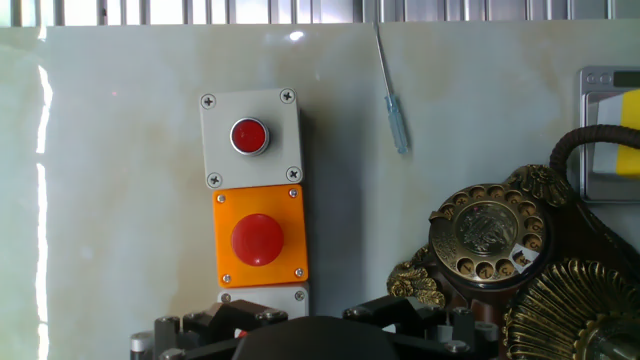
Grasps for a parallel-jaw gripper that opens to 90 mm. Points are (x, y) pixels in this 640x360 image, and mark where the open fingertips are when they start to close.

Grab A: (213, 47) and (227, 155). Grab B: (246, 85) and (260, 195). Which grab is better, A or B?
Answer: B

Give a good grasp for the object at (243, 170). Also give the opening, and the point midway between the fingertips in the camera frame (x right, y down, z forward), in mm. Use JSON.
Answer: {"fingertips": [[197, 145], [311, 136]], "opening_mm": 90, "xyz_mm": [-54, -28, 356]}

